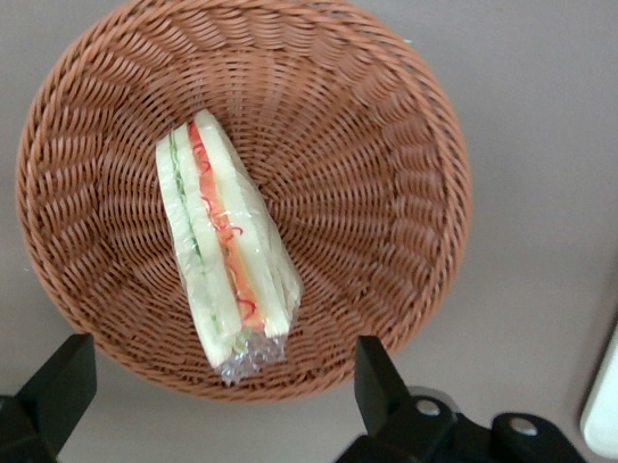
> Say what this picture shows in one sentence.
A wrapped sandwich lies in a round woven basket on a grey surface, with black gripper jaws at the bottom of the view.
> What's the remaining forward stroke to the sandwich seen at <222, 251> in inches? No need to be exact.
3 inches
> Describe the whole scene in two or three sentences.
A round, reddish-brown woven basket sits on a plain grey surface, seen from above. Inside it is a sandwich in clear wrapping, with white bread and red and green filling. Black gripper jaws show at the bottom, and part of a white object is visible at the right edge.
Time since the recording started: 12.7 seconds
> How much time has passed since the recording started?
12.7 seconds have passed since the recording started.
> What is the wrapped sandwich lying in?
A round woven basket
